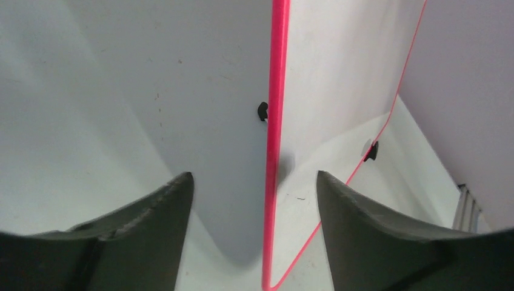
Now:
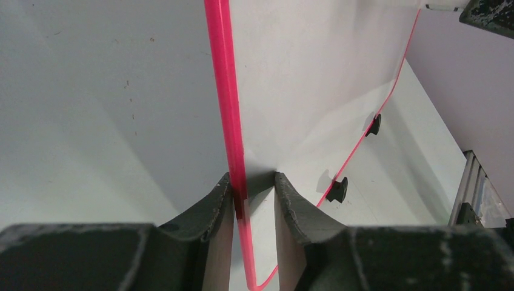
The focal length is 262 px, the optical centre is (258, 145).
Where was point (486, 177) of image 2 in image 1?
[480, 211]
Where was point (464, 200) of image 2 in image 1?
[460, 231]
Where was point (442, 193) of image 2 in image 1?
[439, 221]
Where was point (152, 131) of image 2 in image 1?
[176, 139]
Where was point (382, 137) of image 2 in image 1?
[380, 164]
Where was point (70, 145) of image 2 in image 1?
[107, 143]
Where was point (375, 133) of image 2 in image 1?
[373, 158]
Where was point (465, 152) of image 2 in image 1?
[459, 186]
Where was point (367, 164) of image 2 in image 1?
[366, 187]
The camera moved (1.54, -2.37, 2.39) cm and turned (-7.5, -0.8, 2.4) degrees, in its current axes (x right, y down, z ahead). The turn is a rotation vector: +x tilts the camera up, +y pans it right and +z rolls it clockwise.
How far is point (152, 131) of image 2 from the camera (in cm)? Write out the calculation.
Same point in image 1: (176, 139)
Lens distortion: small
Without the rotation = (176, 139) rotated by (7.5, 0.8, -2.4) degrees = (178, 108)
Shift in x = 178 - 152 = 26 px
Pixels from centre = 178 - 258 = -80 px
Depth = (focal length · move right - pixels from centre · move ahead) / shift = (262 · 1.54 - (-80) · 2.39) / 26 = (403.48 - (-191.2)) / 26 = 594.68 / 26 = 22.9 cm
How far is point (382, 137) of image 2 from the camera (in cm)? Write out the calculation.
Same point in image 1: (380, 164)
Lens distortion: small
Without the rotation = (380, 164) rotated by (7.5, 0.8, -2.4) degrees = (385, 124)
Shift in y = 124 - 137 = -13 px
Pixels from centre = 124 - 145 = -21 px
Depth = (focal length · move down - pixels from centre · move ahead) / shift = (262 · (-2.37) - (-21) · 2.39) / (-13) = (-620.94 - (-50.19)) / (-13) = -570.75 / (-13) = 43.9 cm
